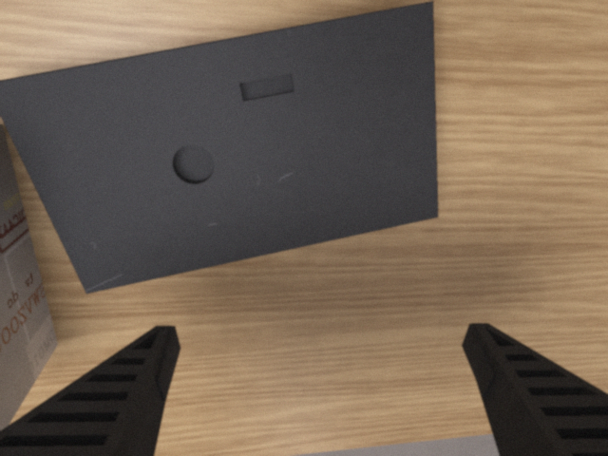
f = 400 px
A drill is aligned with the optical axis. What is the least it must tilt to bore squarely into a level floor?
26°
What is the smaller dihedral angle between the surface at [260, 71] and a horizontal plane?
0°
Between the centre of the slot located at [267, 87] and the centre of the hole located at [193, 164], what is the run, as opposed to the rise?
3 cm
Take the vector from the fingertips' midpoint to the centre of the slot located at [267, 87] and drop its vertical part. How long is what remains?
6 cm
